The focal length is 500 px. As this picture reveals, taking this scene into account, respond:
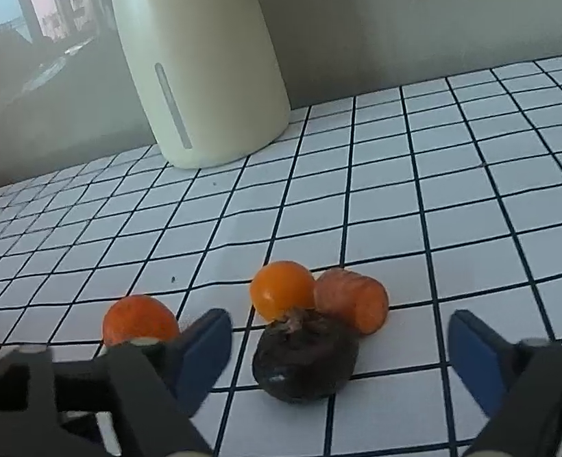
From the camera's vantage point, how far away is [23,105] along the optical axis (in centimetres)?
60.9

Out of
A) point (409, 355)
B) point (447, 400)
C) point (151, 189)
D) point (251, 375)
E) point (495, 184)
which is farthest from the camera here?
point (151, 189)

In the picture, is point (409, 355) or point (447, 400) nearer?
point (447, 400)

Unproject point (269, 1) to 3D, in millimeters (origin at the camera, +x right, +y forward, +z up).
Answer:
(-16, 493, 234)

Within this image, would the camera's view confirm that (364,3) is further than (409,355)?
Yes

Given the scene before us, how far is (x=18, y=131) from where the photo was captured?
0.630 meters

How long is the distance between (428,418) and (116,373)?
5.27 inches

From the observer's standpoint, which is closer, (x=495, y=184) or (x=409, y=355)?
(x=409, y=355)

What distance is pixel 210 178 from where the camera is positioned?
434 millimetres

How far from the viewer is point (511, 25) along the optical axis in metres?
0.458

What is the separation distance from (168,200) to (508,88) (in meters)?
0.311

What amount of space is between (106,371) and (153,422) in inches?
0.85

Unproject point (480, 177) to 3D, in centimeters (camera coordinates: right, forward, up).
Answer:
(12.6, 30.7, 3.2)

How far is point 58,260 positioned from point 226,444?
0.259m

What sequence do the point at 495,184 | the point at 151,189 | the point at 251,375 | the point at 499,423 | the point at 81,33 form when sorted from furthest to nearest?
the point at 81,33 → the point at 151,189 → the point at 495,184 → the point at 251,375 → the point at 499,423

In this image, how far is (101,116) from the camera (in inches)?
23.46

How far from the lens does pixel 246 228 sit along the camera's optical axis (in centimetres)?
34.5

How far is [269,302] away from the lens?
23.9 centimetres

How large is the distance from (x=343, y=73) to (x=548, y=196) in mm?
306

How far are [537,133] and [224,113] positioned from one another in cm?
25.2

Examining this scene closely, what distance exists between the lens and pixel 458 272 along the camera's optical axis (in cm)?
24.1

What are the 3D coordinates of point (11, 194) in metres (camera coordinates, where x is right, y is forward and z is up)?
(-0.347, 0.593, 0.039)

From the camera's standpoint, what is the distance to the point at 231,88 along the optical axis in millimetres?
419
